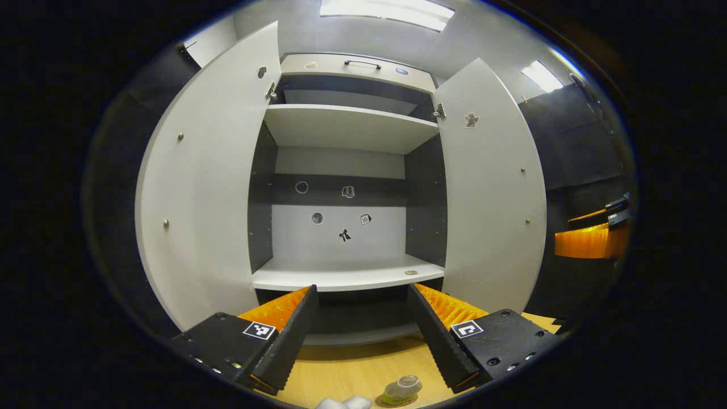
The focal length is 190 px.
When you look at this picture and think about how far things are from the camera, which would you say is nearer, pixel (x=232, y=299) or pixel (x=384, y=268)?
pixel (x=232, y=299)
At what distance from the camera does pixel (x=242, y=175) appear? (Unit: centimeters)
around 28.0 cm
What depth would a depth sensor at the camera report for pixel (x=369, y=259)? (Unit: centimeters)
around 58.7 cm
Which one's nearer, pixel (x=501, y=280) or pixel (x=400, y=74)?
pixel (x=501, y=280)
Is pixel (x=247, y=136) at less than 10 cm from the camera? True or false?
false
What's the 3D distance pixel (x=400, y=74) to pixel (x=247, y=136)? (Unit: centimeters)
around 50.7 cm
